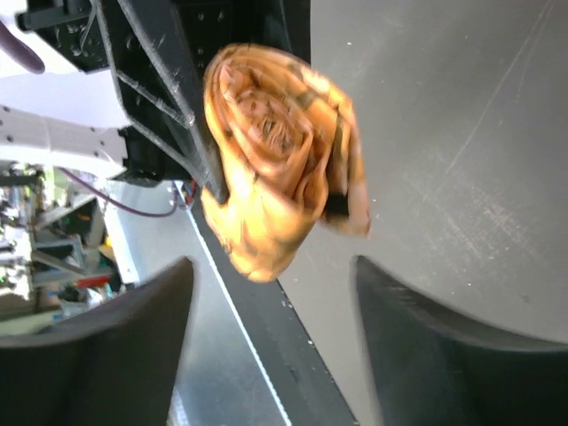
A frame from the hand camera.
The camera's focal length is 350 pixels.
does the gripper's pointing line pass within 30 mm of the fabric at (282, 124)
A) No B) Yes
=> A)
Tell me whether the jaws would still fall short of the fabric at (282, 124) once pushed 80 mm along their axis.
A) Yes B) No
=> B)
